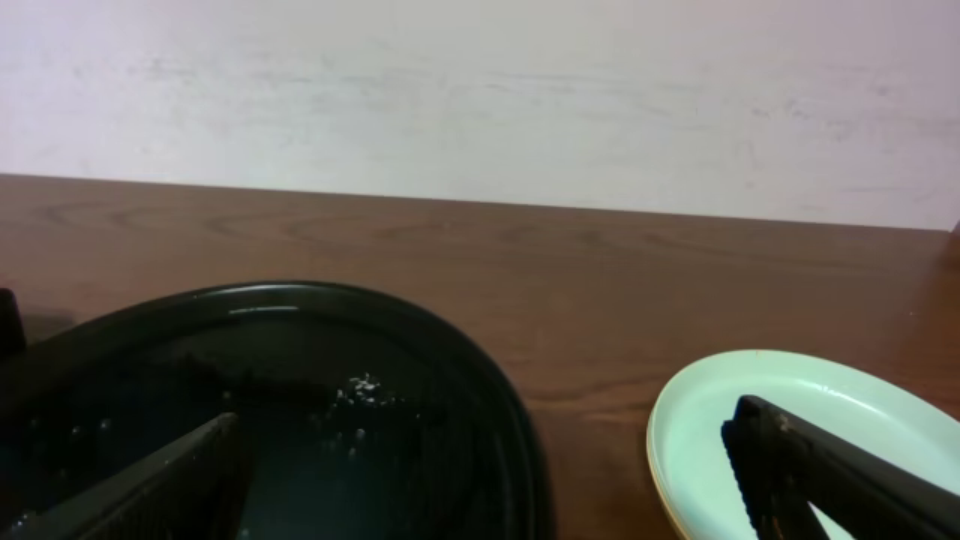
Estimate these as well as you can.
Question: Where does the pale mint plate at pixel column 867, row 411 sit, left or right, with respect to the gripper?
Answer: right

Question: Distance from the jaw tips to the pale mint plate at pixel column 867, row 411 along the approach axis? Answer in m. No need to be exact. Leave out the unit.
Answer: 0.17

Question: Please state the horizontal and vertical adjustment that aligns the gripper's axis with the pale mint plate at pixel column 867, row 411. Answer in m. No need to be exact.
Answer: 0.25 to the right / 0.14 down

